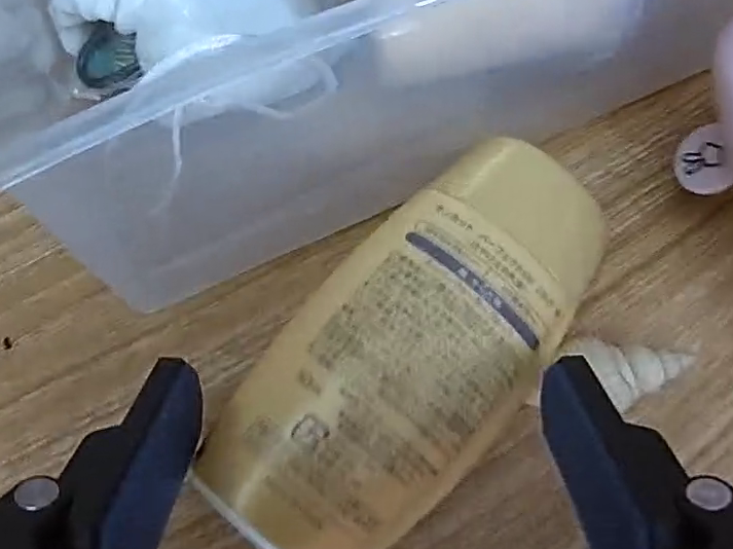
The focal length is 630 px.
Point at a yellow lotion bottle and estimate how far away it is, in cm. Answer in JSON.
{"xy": [403, 366], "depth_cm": 11.5}
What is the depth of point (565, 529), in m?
0.121
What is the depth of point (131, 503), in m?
0.077
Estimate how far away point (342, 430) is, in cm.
10.8
